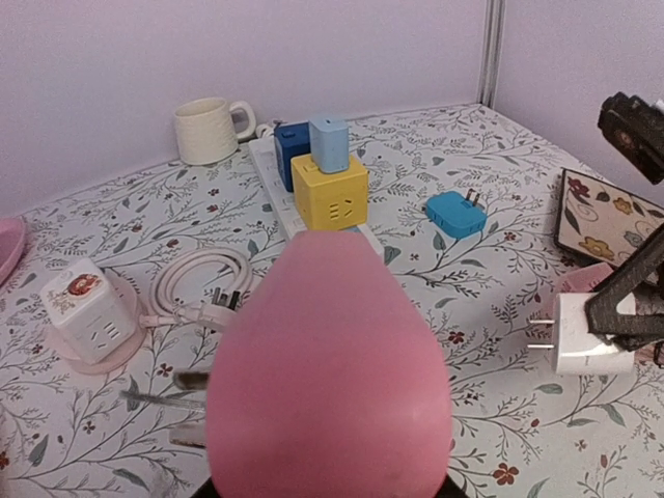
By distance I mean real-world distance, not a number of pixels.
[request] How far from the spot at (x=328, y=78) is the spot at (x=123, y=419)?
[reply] about 0.610 metres
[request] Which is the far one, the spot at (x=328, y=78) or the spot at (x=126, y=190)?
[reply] the spot at (x=328, y=78)
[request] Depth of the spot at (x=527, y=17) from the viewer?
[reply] about 0.553 metres
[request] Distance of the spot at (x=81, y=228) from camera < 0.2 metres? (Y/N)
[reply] N
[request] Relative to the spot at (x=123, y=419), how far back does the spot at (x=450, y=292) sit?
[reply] about 0.090 metres
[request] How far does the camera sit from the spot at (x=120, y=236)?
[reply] about 0.408 metres
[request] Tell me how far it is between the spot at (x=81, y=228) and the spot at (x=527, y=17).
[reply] about 0.903 metres
